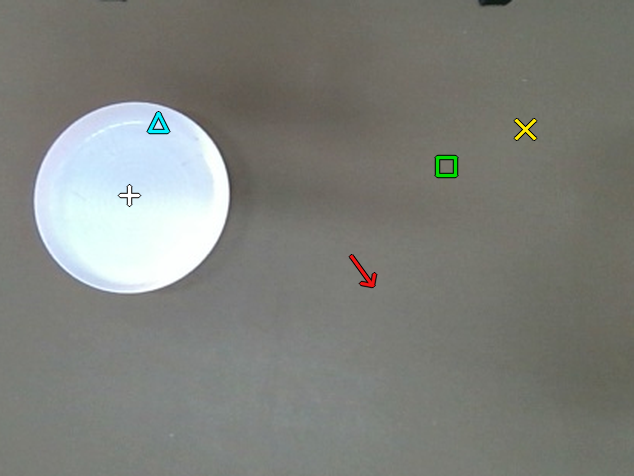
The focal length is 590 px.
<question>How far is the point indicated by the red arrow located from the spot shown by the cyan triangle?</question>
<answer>roughly 261 mm</answer>
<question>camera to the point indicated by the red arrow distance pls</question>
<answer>roughly 574 mm</answer>
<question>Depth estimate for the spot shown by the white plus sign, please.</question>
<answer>roughly 560 mm</answer>
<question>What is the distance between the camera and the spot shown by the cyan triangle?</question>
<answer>roughly 568 mm</answer>
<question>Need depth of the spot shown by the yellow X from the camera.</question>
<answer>roughly 607 mm</answer>
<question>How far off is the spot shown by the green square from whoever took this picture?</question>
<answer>roughly 595 mm</answer>
